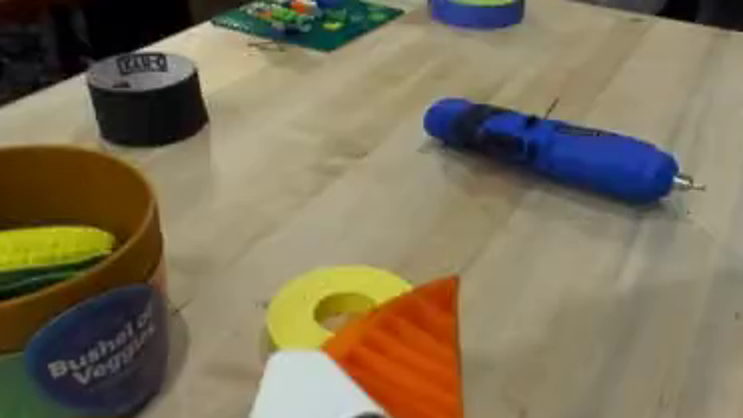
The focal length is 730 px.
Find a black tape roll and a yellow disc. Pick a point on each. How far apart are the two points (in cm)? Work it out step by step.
Black tape roll: at (146, 85), depth ≈ 57.5 cm
Yellow disc: at (340, 289), depth ≈ 42.8 cm
Offset across the image ≈ 23.6 cm
Depth offset = 57.5 − 42.8 = 14.7 cm
Straight-line distance = √(offset across the image² + depth offset²) = √(23.6² + 14.7²) = 27.8 cm
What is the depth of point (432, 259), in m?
0.483
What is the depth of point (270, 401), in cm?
14.2
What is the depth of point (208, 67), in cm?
72.7
